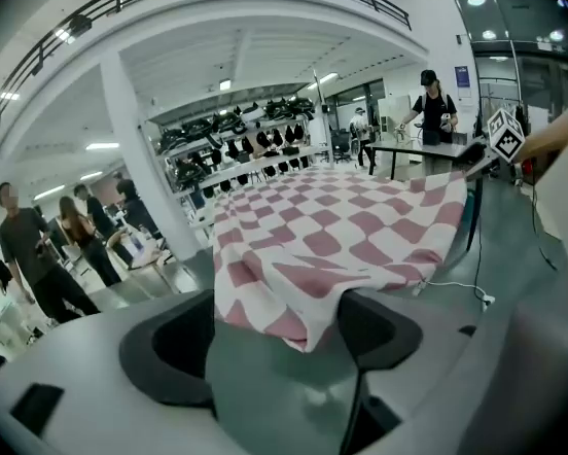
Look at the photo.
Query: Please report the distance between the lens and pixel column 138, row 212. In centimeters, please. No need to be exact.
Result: 175 centimeters
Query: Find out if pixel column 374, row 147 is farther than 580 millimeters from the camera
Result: Yep
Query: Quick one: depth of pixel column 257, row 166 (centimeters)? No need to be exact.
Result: 162 centimeters
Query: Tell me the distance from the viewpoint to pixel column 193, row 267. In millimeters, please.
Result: 1618 millimeters
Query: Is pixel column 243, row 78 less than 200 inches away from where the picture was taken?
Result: Yep
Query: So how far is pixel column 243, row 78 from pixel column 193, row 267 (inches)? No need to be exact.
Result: 158 inches
